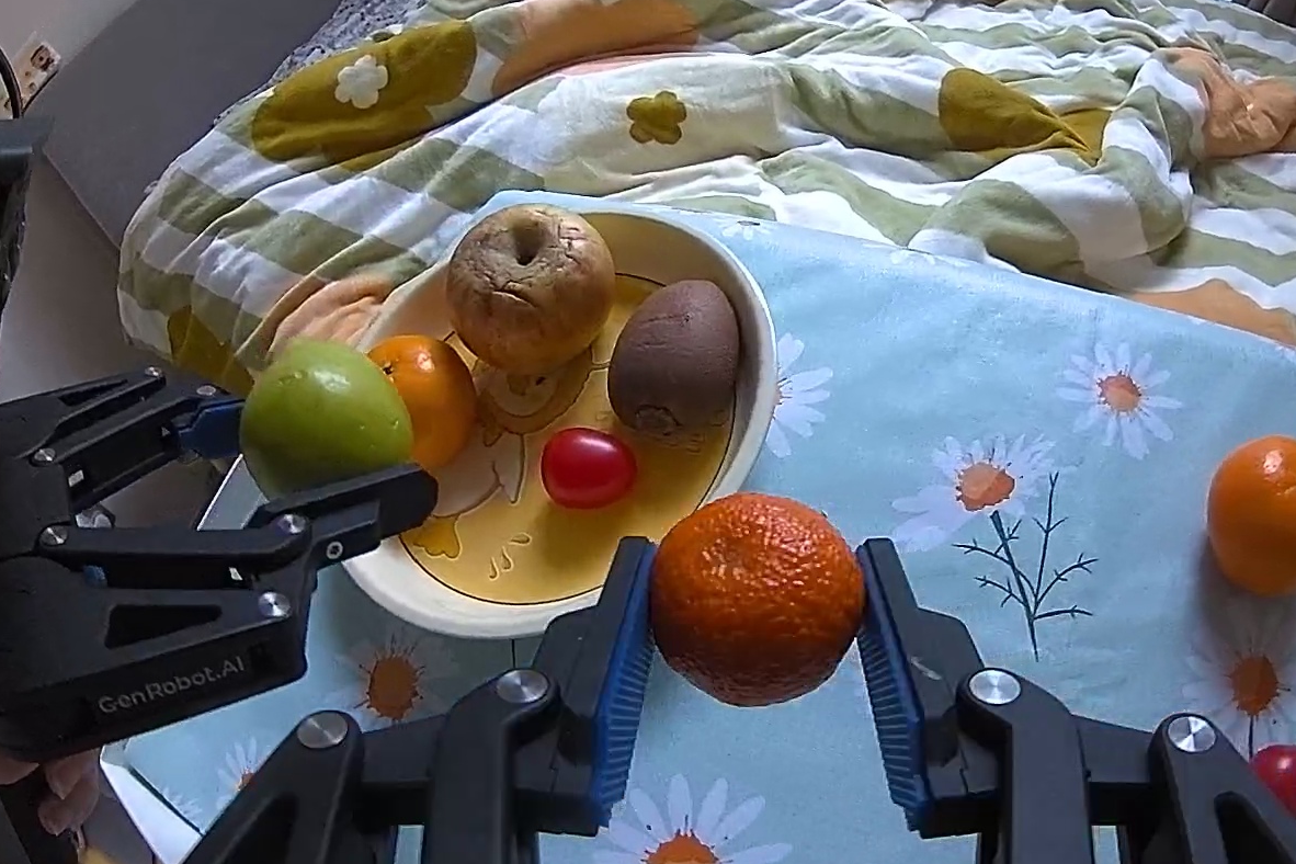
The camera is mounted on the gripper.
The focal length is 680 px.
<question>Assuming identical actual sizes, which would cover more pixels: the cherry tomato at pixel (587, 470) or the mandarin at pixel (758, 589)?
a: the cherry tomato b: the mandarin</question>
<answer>b: the mandarin</answer>
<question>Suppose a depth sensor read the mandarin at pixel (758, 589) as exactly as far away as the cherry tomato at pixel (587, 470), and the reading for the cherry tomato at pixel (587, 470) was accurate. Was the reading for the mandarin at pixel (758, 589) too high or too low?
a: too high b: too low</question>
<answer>a: too high</answer>
